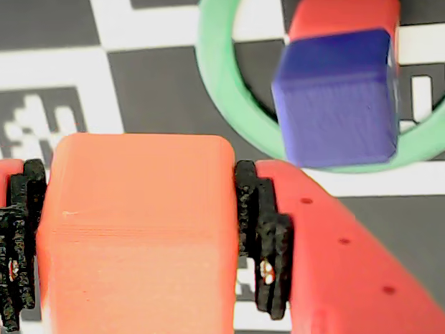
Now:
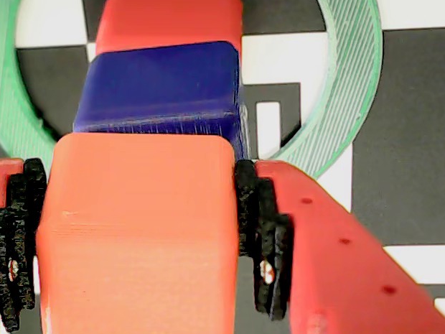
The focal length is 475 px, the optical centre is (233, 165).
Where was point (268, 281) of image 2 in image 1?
moved
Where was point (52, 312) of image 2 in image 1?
moved
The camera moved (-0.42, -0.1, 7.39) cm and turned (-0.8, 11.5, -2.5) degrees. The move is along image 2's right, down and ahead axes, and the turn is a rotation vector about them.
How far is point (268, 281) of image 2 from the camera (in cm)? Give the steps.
In image 1: it moved, so can't triangulate
Depth by eye ≈ 10.4 cm
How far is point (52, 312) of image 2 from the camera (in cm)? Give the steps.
In image 1: it moved, so can't triangulate
Depth by eye ≈ 10.9 cm
